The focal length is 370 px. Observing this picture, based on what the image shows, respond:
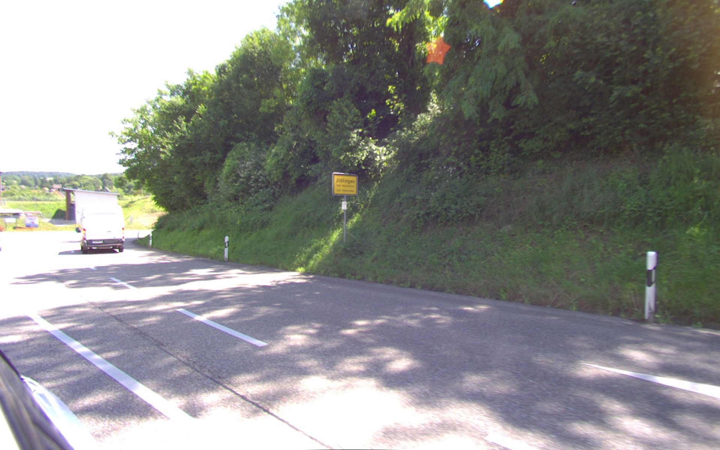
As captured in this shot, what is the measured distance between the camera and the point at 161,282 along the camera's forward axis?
9782mm

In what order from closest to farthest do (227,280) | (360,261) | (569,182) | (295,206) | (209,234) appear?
1. (569,182)
2. (227,280)
3. (360,261)
4. (295,206)
5. (209,234)

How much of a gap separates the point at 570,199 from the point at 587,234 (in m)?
1.03

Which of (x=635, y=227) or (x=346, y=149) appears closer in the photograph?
(x=635, y=227)

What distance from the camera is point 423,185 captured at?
40.6 feet

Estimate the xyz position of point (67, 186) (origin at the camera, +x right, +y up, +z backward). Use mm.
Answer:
(-58391, 7265, -76108)

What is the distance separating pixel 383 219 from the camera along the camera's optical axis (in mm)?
12510

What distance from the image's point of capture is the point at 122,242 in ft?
67.6

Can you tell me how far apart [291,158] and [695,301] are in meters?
17.1

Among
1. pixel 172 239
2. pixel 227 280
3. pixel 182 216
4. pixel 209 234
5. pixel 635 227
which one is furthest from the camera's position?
pixel 182 216

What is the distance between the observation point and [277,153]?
67.4 feet

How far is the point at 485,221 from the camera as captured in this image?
9.70 metres

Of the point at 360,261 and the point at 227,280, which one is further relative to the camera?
the point at 360,261

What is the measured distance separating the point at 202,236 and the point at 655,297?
70.7 feet

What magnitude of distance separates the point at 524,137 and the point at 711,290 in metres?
6.39

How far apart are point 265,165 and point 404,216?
41.7 feet

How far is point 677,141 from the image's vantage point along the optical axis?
27.4ft

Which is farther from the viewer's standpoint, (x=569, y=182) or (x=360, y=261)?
(x=360, y=261)

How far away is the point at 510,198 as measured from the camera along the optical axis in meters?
9.66

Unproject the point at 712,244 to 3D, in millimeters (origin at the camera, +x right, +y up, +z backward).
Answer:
(5894, -329, -6152)

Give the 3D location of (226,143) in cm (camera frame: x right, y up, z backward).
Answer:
(-930, 566, -2717)

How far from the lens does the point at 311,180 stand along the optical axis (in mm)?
20531

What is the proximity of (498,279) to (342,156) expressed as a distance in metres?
8.97
